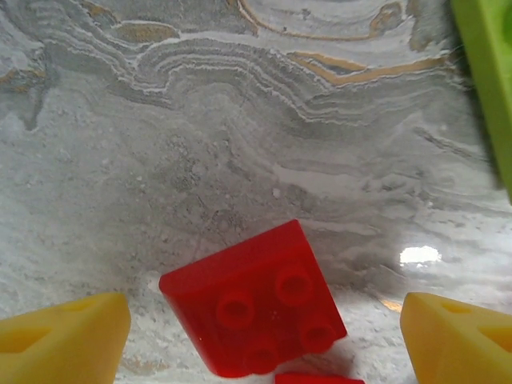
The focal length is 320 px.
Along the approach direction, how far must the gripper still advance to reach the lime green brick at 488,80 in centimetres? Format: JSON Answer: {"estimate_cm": 1.8}
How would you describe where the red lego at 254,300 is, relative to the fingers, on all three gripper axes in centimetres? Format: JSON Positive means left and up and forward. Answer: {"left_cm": 0.3, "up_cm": 1.0, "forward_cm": -0.6}
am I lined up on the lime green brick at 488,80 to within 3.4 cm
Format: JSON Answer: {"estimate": false}
